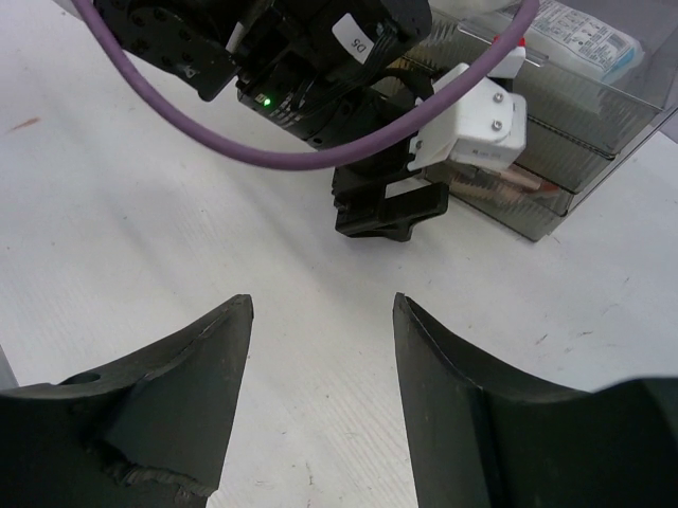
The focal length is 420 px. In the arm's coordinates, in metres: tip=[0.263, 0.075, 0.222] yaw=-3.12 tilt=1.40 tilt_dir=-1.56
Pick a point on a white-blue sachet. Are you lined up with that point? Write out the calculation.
White-blue sachet: at (581, 38)
Going straight down, the gripper lands at: (307, 407)
Offset right in the image ≈ 0.197 m
Offset up in the image ≈ 0.249 m
Image right, in the arm's axes = (cos(yaw), sin(yaw)) = (cos(-3.12), sin(-3.12)) = (-1.000, -0.022)
Image up, in the arm's axes = (-sin(yaw), cos(yaw)) = (0.022, -1.000)
Move = offset right × image right + offset up × image up = 0.197 × (-1.000, -0.022) + 0.249 × (0.022, -1.000) = (-0.192, -0.253) m
New position = tip + move = (0.263, 0.075) + (-0.192, -0.253) = (0.071, -0.178) m
Length of the move = √((-0.192)² + (-0.253)²) = 0.318 m
Lined up (within 0.02 m)? 0.318 ≥ 0.02, so no
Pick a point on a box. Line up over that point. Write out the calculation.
Box: at (572, 127)
Going straight down, the gripper lands at: (307, 407)
Offset right in the image ≈ 0.197 m
Offset up in the image ≈ 0.194 m
Image right, in the arm's axes = (cos(yaw), sin(yaw)) = (cos(-3.12), sin(-3.12)) = (-1.000, -0.022)
Image up, in the arm's axes = (-sin(yaw), cos(yaw)) = (0.022, -1.000)
Move = offset right × image right + offset up × image up = 0.197 × (-1.000, -0.022) + 0.194 × (0.022, -1.000) = (-0.193, -0.198) m
New position = tip + move = (0.263, 0.075) + (-0.193, -0.198) = (0.070, -0.123) m
Length of the move = √((-0.193)² + (-0.198)²) = 0.277 m
Lined up before the move (within 0.02 m)? 0.277 ≥ 0.02, so no
